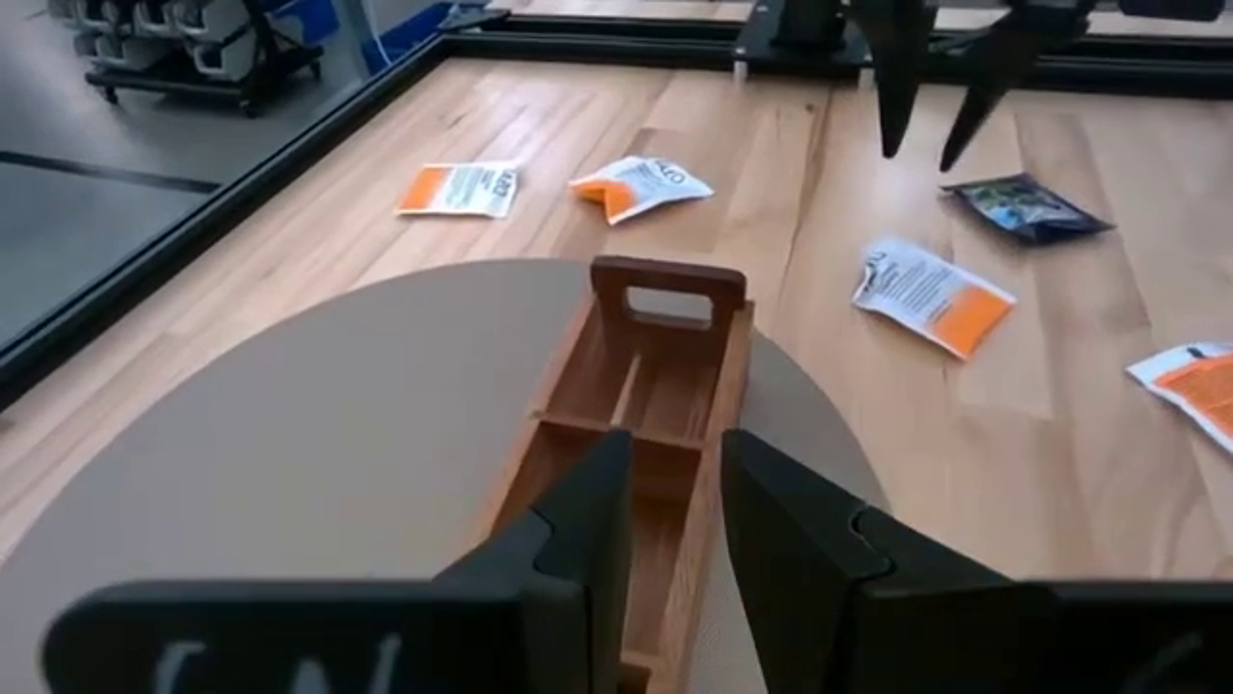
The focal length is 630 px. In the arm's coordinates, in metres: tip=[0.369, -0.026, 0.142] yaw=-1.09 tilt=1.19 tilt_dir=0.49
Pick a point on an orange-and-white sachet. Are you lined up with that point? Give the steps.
Orange-and-white sachet: pixel (918, 290)
Going straight down, the gripper lands at: (671, 677)
Gap right in the picture ≈ 0.144 m
Gap up in the picture ≈ 0.200 m
Picture right, in the arm's axes = (cos(yaw), sin(yaw)) = (cos(-1.09), sin(-1.09)) = (0.462, -0.887)
Picture up, in the arm's axes = (-sin(yaw), cos(yaw)) = (0.887, 0.462)
Move = gap right × picture right + gap up × picture up = 0.144 × (0.462, -0.887) + 0.200 × (0.887, 0.462) = (0.244, -0.035) m
New position = tip + move = (0.369, -0.026) + (0.244, -0.035) = (0.613, -0.061) m
Distance to move = √(0.244² + (-0.035)²) = 0.246 m
Lined up (within 0.02 m)? 0.246 ≥ 0.02, so no
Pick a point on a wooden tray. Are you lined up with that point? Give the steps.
Wooden tray: pixel (644, 376)
Going straight down, the gripper lands at: (671, 677)
Gap right in the picture ≈ -0.004 m
Gap up in the picture ≈ 0.151 m
Picture right, in the arm's axes = (cos(yaw), sin(yaw)) = (cos(-1.09), sin(-1.09)) = (0.462, -0.887)
Picture up, in the arm's axes = (-sin(yaw), cos(yaw)) = (0.887, 0.462)
Move = gap right × picture right + gap up × picture up = -0.004 × (0.462, -0.887) + 0.151 × (0.887, 0.462) = (0.132, 0.073) m
New position = tip + move = (0.369, -0.026) + (0.132, 0.073) = (0.501, 0.047) m
Distance to move = √(0.132² + 0.073²) = 0.151 m
Lined up (within 0.02 m)? 0.151 ≥ 0.02, so no
